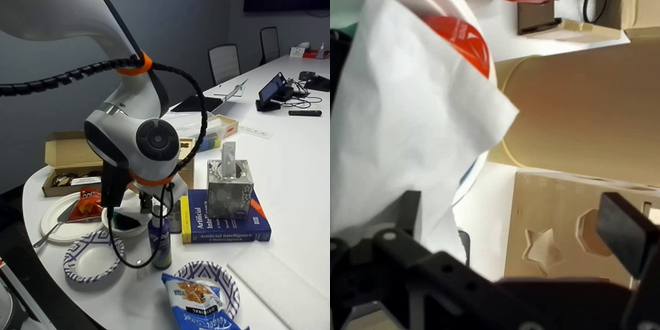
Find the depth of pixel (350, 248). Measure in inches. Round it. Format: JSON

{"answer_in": 4}

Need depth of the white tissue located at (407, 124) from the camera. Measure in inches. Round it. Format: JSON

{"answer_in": 5}

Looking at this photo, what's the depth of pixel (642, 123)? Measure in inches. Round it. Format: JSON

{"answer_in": 8}

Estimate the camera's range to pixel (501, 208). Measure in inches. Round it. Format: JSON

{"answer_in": 14}

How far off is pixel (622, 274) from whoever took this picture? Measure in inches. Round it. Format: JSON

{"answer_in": 11}

